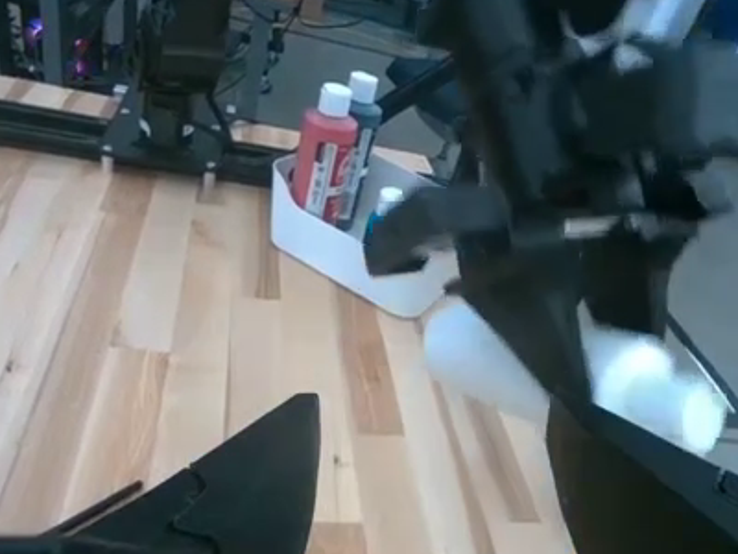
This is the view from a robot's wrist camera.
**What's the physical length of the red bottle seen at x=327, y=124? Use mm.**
117mm

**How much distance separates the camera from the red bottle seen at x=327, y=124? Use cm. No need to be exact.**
53cm

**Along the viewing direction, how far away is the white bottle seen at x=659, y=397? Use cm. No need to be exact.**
22cm

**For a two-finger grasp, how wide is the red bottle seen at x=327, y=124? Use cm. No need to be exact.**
5cm

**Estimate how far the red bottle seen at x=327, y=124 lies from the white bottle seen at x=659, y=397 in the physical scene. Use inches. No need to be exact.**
16in

